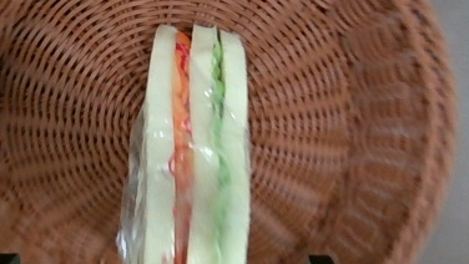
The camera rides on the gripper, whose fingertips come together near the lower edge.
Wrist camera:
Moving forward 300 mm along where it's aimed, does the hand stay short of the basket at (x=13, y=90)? no
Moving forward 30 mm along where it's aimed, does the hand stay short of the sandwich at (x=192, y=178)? yes
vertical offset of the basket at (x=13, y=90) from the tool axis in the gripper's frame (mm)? 42 mm up
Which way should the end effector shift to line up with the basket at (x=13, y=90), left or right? left
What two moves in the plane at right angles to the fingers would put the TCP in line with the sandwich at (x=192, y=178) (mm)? 8 mm to the right, 10 mm up
